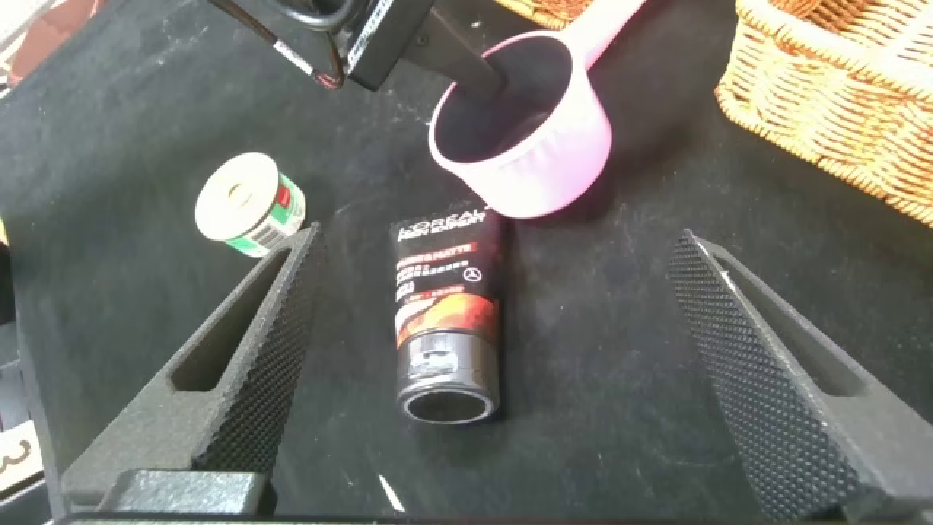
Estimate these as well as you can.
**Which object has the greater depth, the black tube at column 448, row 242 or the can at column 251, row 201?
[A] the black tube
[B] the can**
B

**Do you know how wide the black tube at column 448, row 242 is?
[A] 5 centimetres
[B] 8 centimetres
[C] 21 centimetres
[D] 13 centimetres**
A

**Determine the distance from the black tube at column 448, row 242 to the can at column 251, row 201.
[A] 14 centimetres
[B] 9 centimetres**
A

